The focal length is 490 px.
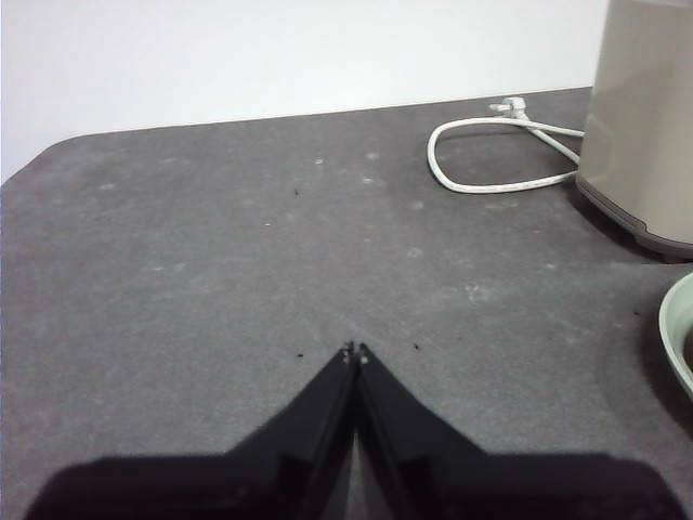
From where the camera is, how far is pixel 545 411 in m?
0.262

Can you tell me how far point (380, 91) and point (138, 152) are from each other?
1.175 ft

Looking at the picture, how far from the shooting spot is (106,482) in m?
0.054

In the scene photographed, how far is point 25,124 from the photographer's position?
70.2 centimetres

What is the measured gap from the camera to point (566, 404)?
26.4cm

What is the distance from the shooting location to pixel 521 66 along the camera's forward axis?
0.756 meters

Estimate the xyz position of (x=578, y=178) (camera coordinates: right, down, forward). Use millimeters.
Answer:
(197, -72, 434)

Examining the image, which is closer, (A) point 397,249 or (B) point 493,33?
(A) point 397,249

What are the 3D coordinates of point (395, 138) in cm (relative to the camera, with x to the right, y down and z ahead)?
(5.3, -15.8, 63.5)

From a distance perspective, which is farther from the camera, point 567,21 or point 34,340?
point 567,21

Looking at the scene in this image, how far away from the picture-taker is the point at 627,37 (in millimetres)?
345

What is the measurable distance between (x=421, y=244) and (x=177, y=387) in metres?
0.219

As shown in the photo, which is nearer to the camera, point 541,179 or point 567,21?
point 541,179

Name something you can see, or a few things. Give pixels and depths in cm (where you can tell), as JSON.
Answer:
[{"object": "toaster", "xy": [644, 120], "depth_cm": 34.1}, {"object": "table", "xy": [218, 272], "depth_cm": 39.5}, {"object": "plate", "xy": [677, 337]}, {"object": "white cord", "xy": [487, 189]}]

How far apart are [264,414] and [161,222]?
27.0 centimetres

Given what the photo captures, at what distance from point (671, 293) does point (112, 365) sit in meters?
0.347

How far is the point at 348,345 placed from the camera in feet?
1.025

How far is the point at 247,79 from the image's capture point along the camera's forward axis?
0.712 m
